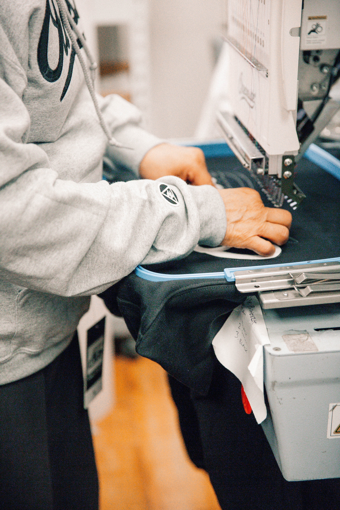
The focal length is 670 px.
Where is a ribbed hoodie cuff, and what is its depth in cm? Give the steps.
Position in the image: (210, 214)
Edge pixels: (204, 185), (215, 246)
Span in the image = √((215 − 204)² + (246 − 185)²) = 62 px
True span ≈ 8.4 cm
Distance = focal length × true span ÷ span in the image = 670 × 8.4 ÷ 62 = 90.8 cm
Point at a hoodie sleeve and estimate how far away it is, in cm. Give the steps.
Position in the image: (126, 132)
Edge pixels: (111, 94), (138, 174)
Span in the image = √((138 − 111)² + (174 − 94)²) = 84 px
True span ≈ 14.4 cm
Distance = focal length × true span ÷ span in the image = 670 × 14.4 ÷ 84 = 114.9 cm
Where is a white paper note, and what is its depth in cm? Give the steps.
Position in the image: (245, 351)
Edge pixels: (239, 306), (258, 423)
Span in the image = √((258 − 239)² + (423 − 306)²) = 119 px
True span ≈ 15.0 cm
Distance = focal length × true span ÷ span in the image = 670 × 15.0 ÷ 119 = 84.5 cm
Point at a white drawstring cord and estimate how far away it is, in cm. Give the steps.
Position in the image: (84, 46)
Edge pixels: (67, 8), (94, 85)
Span in the image = √((94 − 67)² + (85 − 8)²) = 82 px
True span ≈ 12.2 cm
Distance = focal length × true span ÷ span in the image = 670 × 12.2 ÷ 82 = 99.7 cm
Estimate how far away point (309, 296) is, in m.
0.807
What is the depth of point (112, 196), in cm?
85.7
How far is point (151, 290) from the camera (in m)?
0.834
